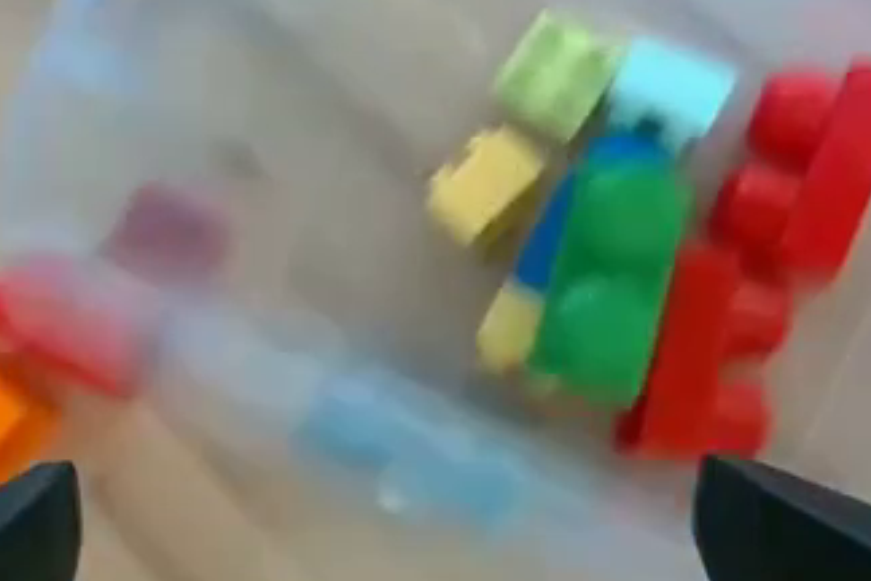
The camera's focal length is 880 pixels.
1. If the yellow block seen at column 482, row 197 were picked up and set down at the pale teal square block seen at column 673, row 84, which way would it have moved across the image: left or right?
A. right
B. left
A. right
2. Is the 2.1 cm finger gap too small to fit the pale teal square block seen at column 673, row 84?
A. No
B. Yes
B. Yes
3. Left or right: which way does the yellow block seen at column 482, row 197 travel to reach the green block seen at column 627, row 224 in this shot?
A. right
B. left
A. right
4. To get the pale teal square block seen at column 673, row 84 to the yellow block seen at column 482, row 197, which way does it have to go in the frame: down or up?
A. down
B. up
A. down
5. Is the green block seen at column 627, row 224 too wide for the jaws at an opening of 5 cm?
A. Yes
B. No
B. No
